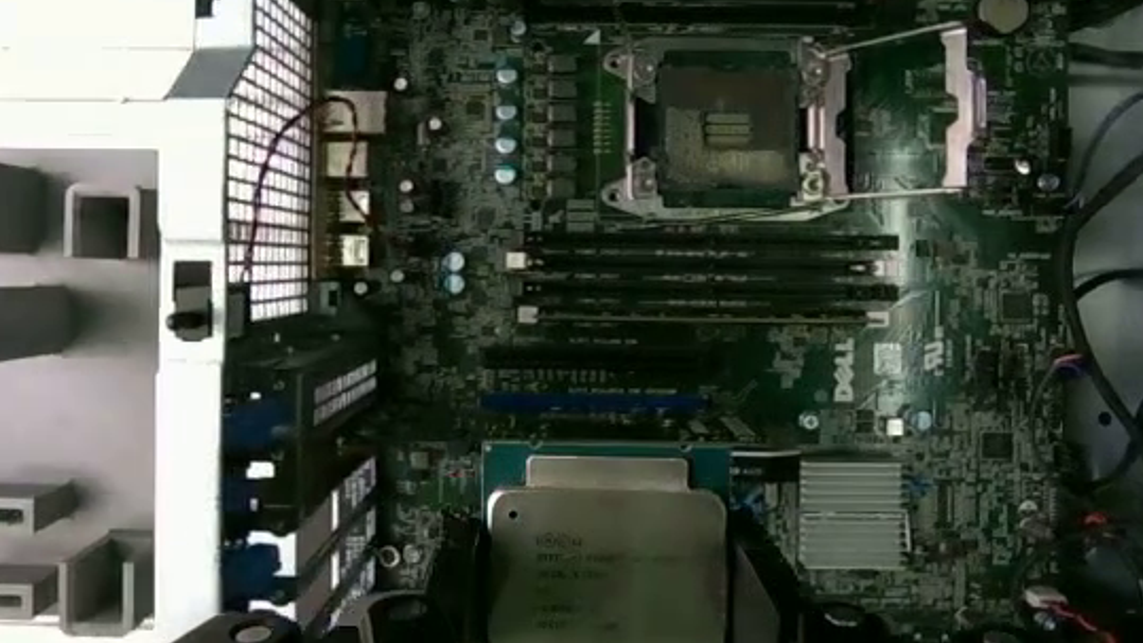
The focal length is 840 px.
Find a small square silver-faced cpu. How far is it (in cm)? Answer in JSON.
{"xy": [609, 548], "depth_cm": 14.9}
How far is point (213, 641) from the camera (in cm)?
10.0
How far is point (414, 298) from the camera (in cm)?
35.3
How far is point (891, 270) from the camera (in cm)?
34.2
